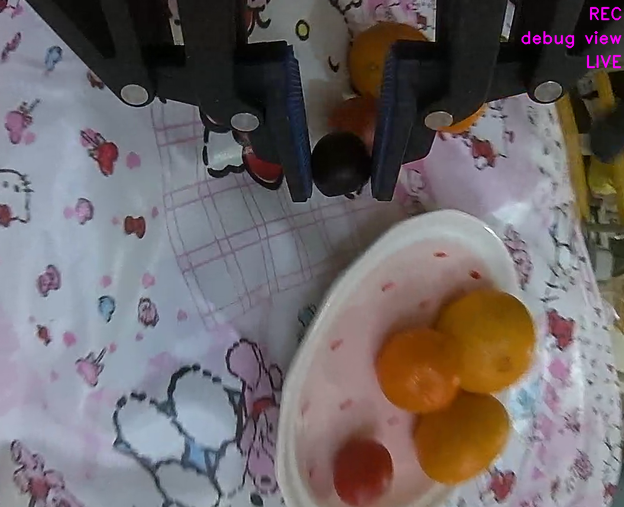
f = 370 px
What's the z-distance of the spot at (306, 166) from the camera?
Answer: 10.5 centimetres
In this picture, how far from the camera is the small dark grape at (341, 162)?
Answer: 11.9 centimetres
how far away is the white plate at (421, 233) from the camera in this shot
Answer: 16.5 centimetres
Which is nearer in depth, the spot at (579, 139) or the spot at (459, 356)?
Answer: the spot at (459, 356)
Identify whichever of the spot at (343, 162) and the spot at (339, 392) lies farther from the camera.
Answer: the spot at (339, 392)
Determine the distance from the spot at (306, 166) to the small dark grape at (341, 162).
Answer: 1.8 centimetres
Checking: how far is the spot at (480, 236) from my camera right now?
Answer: 19.0 centimetres
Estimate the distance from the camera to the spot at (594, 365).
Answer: 35.6 centimetres
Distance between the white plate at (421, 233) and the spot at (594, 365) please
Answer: 40.1 centimetres
